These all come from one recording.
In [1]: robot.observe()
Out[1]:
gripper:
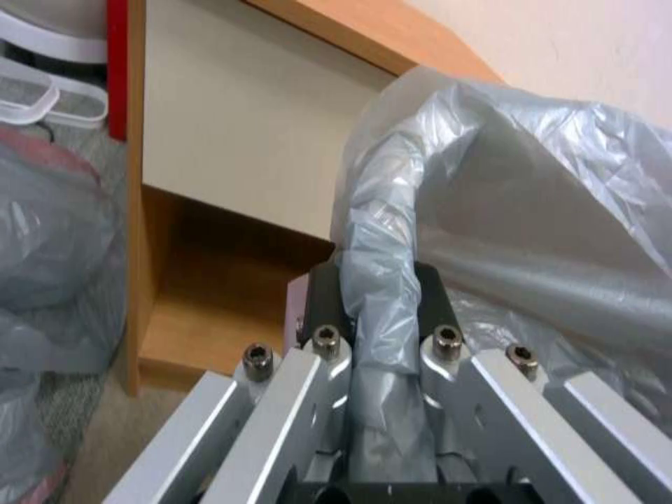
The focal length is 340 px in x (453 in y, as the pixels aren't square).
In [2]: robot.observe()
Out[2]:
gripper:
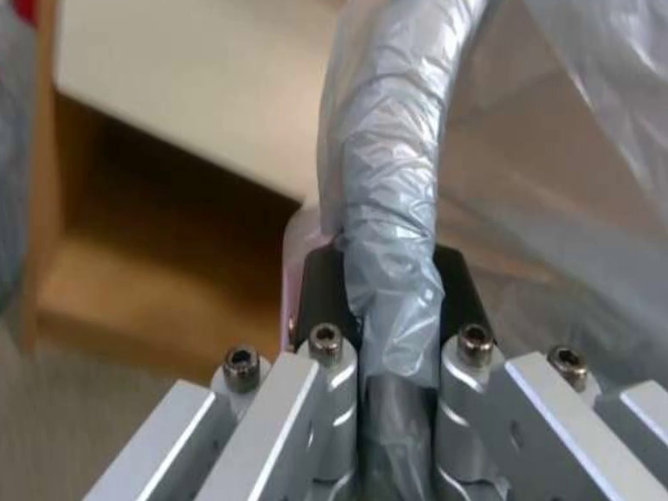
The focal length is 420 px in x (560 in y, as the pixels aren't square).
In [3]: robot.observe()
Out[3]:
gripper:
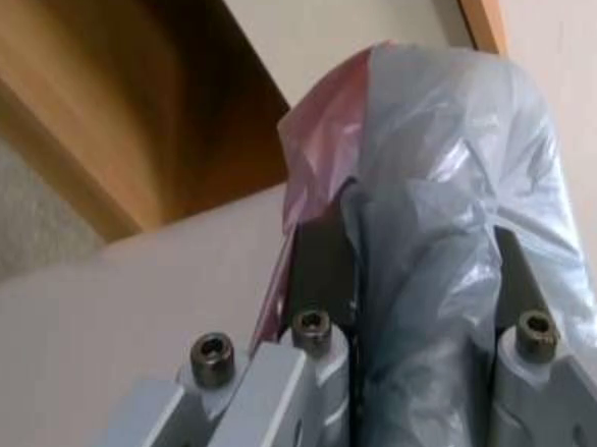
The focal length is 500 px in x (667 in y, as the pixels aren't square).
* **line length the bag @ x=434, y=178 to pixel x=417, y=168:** 0.004 metres
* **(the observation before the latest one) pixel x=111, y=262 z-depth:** 0.496 metres
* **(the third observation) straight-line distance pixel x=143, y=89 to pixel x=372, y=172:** 0.502 metres
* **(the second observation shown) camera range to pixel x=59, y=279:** 0.454 metres
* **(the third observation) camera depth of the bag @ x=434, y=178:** 0.111 metres
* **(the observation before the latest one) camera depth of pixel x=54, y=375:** 0.466 metres
